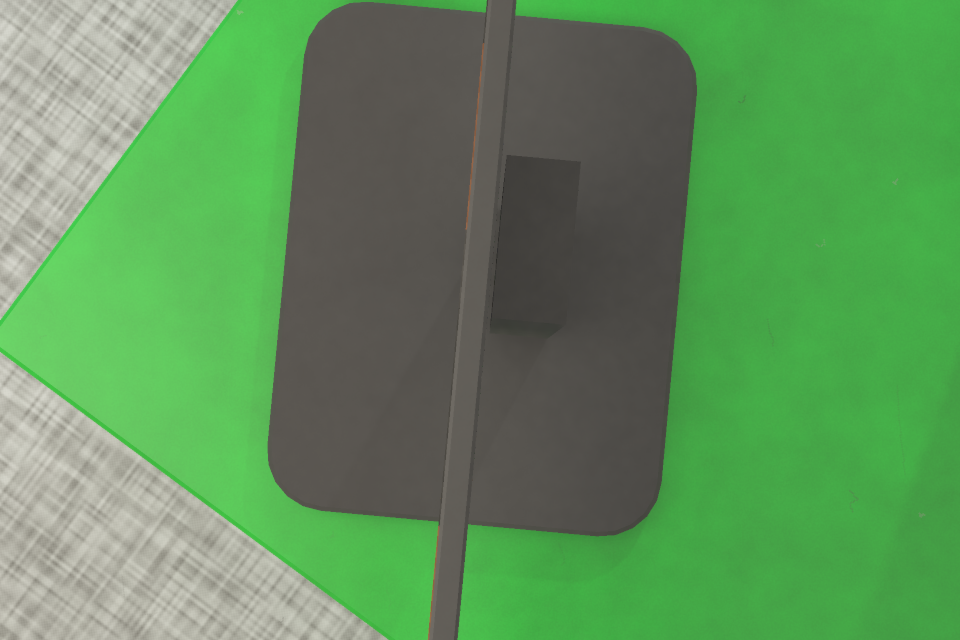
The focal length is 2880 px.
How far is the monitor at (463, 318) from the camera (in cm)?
123.2
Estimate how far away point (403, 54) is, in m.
1.239
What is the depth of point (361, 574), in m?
1.244
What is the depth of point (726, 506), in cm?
124.4
